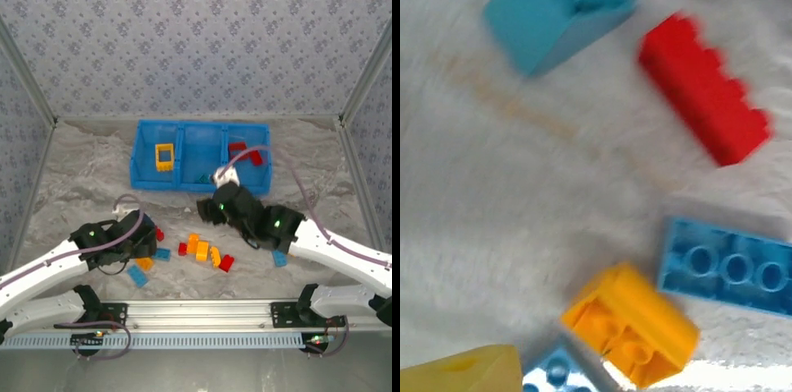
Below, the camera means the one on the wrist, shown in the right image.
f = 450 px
camera range to the orange brick at [632, 323]:
170 millimetres
depth at the teal brick at [559, 8]:
162 millimetres
the red brick at [704, 105] major axis length:
62 millimetres
